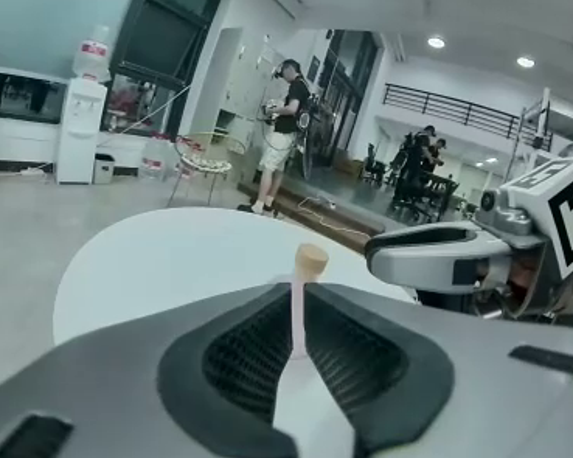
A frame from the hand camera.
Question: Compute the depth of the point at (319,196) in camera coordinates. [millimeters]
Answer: 3038 mm

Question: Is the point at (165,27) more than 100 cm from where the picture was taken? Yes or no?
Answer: yes

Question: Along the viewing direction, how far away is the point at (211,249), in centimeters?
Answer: 45.6 cm

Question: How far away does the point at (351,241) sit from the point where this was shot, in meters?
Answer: 2.376 m

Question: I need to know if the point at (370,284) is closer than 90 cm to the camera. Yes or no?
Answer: yes

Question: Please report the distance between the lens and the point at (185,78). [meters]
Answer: 2.342 m

